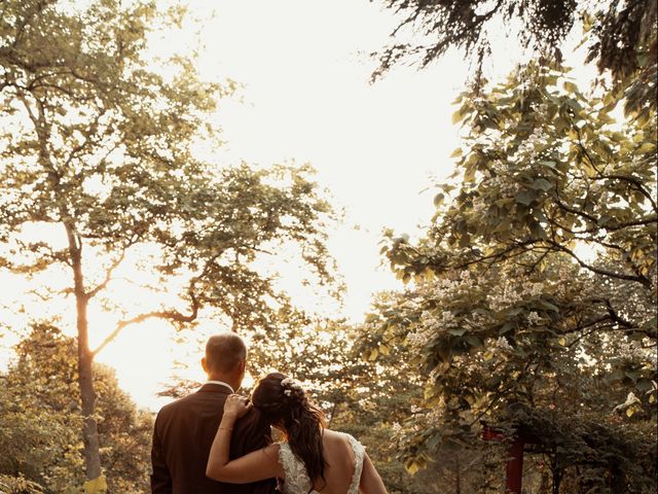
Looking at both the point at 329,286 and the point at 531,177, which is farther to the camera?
the point at 329,286

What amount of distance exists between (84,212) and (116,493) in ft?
37.8

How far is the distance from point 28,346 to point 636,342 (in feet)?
57.4

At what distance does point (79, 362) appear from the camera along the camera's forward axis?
18.7 m

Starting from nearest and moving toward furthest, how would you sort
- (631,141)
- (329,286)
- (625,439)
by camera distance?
1. (631,141)
2. (625,439)
3. (329,286)

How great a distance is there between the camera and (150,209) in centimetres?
1558

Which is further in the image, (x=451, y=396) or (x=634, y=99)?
(x=451, y=396)

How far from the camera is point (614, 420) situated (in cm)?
1275

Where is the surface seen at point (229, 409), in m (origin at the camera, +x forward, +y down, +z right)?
(3.21, 0.74, -0.46)

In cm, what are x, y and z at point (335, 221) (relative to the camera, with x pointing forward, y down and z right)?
(1777, -64, 17)

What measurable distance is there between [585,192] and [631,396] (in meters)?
2.39

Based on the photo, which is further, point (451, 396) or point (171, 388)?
point (171, 388)

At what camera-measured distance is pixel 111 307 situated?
19.4 m

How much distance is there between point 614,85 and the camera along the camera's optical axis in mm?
3025

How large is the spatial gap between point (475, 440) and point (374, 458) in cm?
1656

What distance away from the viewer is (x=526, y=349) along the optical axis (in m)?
7.00

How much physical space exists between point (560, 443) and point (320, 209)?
30.2 ft

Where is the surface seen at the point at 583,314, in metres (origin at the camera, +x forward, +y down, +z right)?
(8.15, 0.79, 2.97)

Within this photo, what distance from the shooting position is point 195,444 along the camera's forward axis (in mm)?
3262

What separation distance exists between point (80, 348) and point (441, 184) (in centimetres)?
1391

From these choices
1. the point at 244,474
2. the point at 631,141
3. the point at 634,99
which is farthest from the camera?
the point at 631,141

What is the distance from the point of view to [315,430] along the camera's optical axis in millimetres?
3393

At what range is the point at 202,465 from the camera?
3.26 m
